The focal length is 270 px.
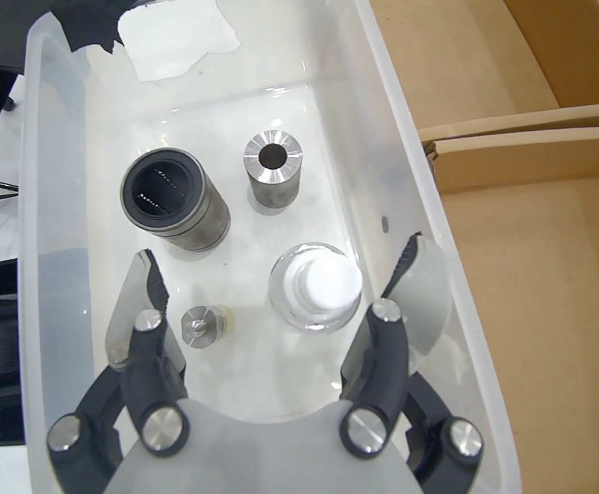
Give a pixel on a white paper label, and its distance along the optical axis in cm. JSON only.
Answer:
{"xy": [178, 38], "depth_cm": 17.3}

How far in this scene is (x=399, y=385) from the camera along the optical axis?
0.072 meters

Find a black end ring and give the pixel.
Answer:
(175, 203)

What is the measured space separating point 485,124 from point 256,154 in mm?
141

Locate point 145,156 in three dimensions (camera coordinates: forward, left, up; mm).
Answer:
(152, 92, 54)

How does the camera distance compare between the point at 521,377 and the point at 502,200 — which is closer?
the point at 521,377

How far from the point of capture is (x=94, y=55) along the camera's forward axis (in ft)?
0.538

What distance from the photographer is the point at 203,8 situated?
158mm

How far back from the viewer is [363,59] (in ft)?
0.483

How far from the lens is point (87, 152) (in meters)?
0.209

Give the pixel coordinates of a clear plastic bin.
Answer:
(411, 141)

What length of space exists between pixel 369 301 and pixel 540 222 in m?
0.153

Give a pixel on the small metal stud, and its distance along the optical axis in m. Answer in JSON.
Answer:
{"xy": [201, 325], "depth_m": 0.160}

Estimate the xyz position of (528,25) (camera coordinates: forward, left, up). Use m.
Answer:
(0.244, -0.220, 0.211)

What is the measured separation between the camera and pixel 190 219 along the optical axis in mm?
148

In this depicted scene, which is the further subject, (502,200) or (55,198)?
(502,200)

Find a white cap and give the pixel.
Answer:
[320, 291]

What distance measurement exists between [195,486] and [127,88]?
0.256 meters

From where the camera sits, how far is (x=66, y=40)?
148 millimetres

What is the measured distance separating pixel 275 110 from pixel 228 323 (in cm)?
18.6

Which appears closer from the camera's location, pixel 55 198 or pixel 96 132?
pixel 55 198

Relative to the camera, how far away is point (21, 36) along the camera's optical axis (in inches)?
10.28
